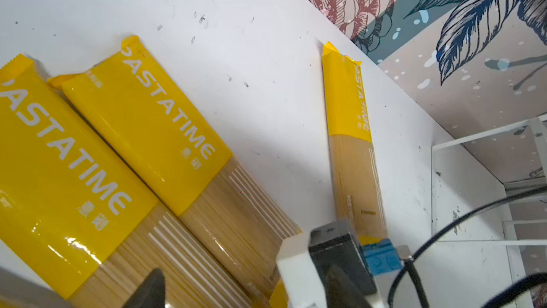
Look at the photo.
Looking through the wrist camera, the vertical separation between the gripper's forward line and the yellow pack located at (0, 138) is 7 millimeters up.
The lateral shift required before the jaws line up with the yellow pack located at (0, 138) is 161 millimeters to the left.
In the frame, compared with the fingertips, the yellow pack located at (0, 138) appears higher.
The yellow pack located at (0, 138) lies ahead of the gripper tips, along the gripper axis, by 92 millimeters.
